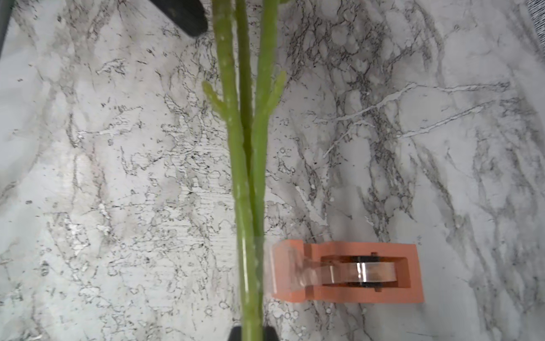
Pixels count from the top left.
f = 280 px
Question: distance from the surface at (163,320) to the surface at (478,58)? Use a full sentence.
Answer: The distance separating the surface at (163,320) and the surface at (478,58) is roughly 51.4 cm.

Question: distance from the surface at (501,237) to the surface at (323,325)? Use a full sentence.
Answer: The distance separating the surface at (501,237) and the surface at (323,325) is roughly 24.3 cm.

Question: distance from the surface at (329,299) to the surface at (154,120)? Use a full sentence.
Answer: The distance separating the surface at (329,299) and the surface at (154,120) is roughly 22.7 cm.

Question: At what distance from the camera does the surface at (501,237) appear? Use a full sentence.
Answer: The estimated depth of the surface at (501,237) from the camera is 34.5 cm.

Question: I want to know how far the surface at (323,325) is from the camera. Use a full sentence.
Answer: The distance between the camera and the surface at (323,325) comes out to 26.1 cm.

